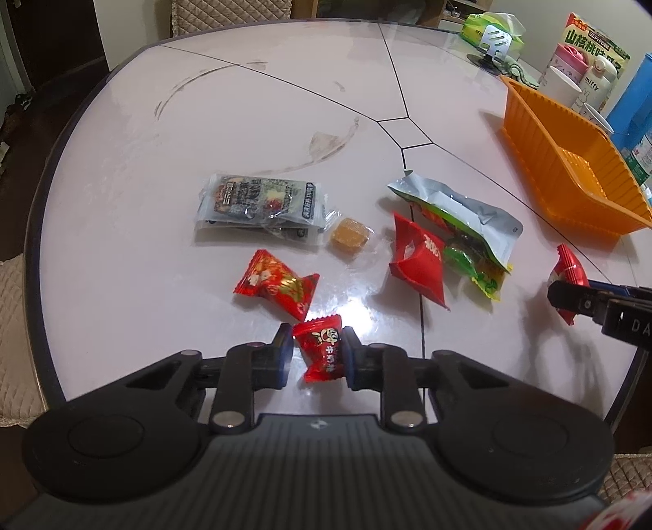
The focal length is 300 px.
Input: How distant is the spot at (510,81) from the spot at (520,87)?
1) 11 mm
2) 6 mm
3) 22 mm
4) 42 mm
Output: 3)
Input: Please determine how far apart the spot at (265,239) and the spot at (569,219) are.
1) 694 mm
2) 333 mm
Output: 2)
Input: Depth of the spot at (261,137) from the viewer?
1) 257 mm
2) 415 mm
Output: 1)
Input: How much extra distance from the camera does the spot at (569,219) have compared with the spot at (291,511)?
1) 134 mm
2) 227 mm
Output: 2)
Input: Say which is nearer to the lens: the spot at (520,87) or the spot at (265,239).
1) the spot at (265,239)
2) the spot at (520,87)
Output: 1)
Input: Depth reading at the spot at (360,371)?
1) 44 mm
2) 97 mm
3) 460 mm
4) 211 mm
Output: 2)
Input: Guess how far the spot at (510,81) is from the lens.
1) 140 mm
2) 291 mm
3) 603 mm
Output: 2)
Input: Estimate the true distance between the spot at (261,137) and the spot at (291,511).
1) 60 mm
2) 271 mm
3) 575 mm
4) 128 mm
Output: 2)
